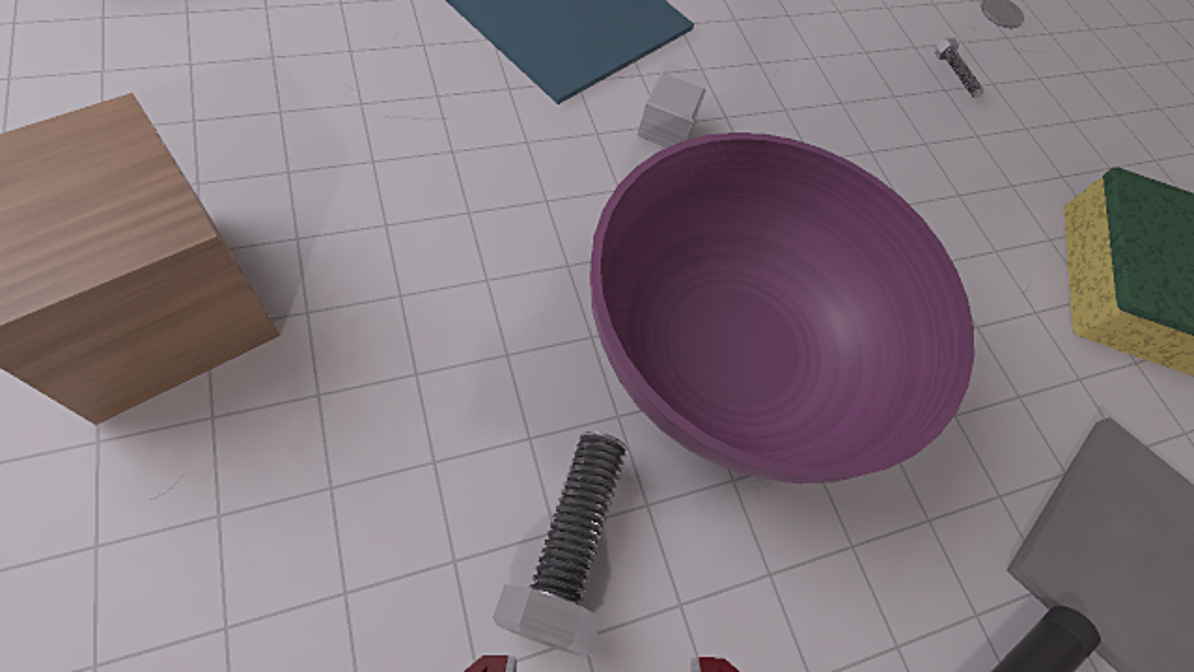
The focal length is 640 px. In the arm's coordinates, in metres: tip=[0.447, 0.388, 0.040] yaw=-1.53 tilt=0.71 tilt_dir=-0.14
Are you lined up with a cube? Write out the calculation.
Cube: pixel (112, 266)
Spot straight below the gripper: (566, 668)
Offset right in the image ~ -0.121 m
Offset up in the image ~ 0.087 m
Image right, in the arm's axes = (cos(yaw), sin(yaw)) = (cos(-1.53), sin(-1.53)) = (0.041, -0.999)
Image up, in the arm's axes = (-sin(yaw), cos(yaw)) = (0.999, 0.041)
Move = offset right * image right + offset up * image up = -0.121 * (0.041, -0.999) + 0.087 * (0.999, 0.041) = (0.082, 0.124) m
New position = tip + move = (0.447, 0.388) + (0.082, 0.124) = (0.529, 0.512) m
Distance to move = sqrt(0.082**2 + 0.124**2) = 0.149 m
Lined up (within 0.02 m)? 0.149 >= 0.02, so no
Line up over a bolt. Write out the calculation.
Bolt: pixel (568, 555)
Spot straight below the gripper: (566, 668)
Offset right in the image ~ -0.002 m
Offset up in the image ~ 0.028 m
Image right, in the arm's axes = (cos(yaw), sin(yaw)) = (cos(-1.53), sin(-1.53)) = (0.041, -0.999)
Image up, in the arm's axes = (-sin(yaw), cos(yaw)) = (0.999, 0.041)
Move = offset right * image right + offset up * image up = -0.002 * (0.041, -0.999) + 0.028 * (0.999, 0.041) = (0.028, 0.003) m
New position = tip + move = (0.447, 0.388) + (0.028, 0.003) = (0.475, 0.391) m
Distance to move = sqrt(0.028**2 + 0.003**2) = 0.028 m
Lined up before the move (within 0.02 m)? 0.028 >= 0.02, so no
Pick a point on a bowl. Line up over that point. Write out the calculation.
Bowl: pixel (778, 308)
Spot straight below the gripper: (566, 668)
Offset right in the image ~ 0.077 m
Offset up in the image ~ 0.123 m
Image right, in the arm's axes = (cos(yaw), sin(yaw)) = (cos(-1.53), sin(-1.53)) = (0.041, -0.999)
Image up, in the arm's axes = (-sin(yaw), cos(yaw)) = (0.999, 0.041)
Move = offset right * image right + offset up * image up = 0.077 * (0.041, -0.999) + 0.123 * (0.999, 0.041) = (0.126, -0.072) m
New position = tip + move = (0.447, 0.388) + (0.126, -0.072) = (0.573, 0.316) m
Distance to move = sqrt(0.126**2 + (-0.072)**2) = 0.145 m
Lined up before the move (within 0.02 m)? 0.145 >= 0.02, so no
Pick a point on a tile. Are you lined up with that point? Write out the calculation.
Tile: pixel (1118, 551)
Spot straight below the gripper: (566, 668)
Offset right in the image ~ 0.187 m
Offset up in the image ~ 0.037 m
Image right, in the arm's axes = (cos(yaw), sin(yaw)) = (cos(-1.53), sin(-1.53)) = (0.041, -0.999)
Image up, in the arm's axes = (-sin(yaw), cos(yaw)) = (0.999, 0.041)
Move = offset right * image right + offset up * image up = 0.187 * (0.041, -0.999) + 0.037 * (0.999, 0.041) = (0.045, -0.185) m
New position = tip + move = (0.447, 0.388) + (0.045, -0.185) = (0.492, 0.203) m
Distance to move = sqrt(0.045**2 + (-0.185)**2) = 0.190 m
Lined up (within 0.02 m)? 0.190 >= 0.02, so no
